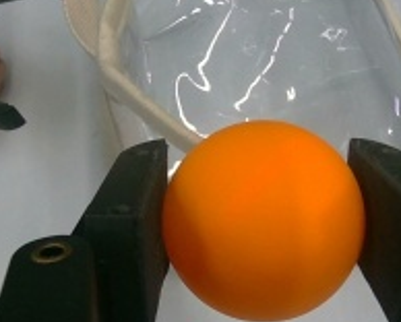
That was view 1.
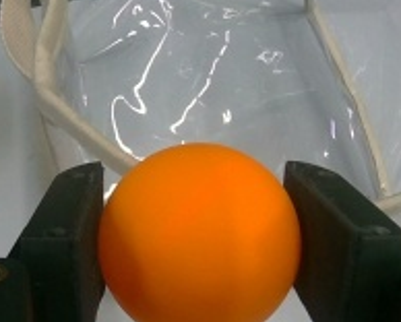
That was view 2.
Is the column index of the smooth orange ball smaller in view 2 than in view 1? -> yes
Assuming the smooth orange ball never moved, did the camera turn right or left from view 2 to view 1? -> left
